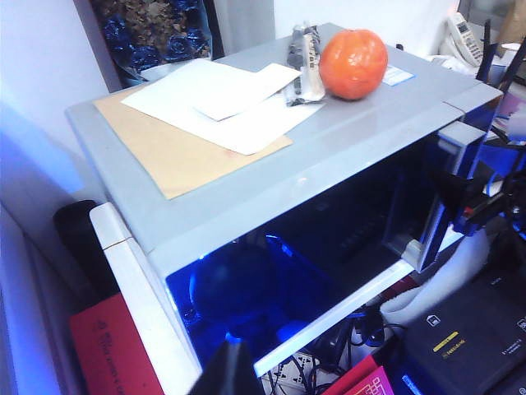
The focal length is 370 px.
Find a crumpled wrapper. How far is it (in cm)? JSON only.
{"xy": [304, 51], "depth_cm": 53.0}
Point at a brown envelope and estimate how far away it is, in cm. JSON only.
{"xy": [168, 151], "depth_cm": 39.1}
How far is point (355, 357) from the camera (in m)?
0.885
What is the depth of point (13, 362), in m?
0.461
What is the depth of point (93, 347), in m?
0.690
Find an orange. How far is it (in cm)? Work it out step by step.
Position in the image: (353, 62)
Endpoints: (322, 51), (384, 76)
Size in the image = √((384 - 322)² + (76 - 51)²) = 67 px
True size ≈ 7.5 cm
Depth = focal length · true size / size in the image = 370 · 7.5 / 67 = 41.4 cm
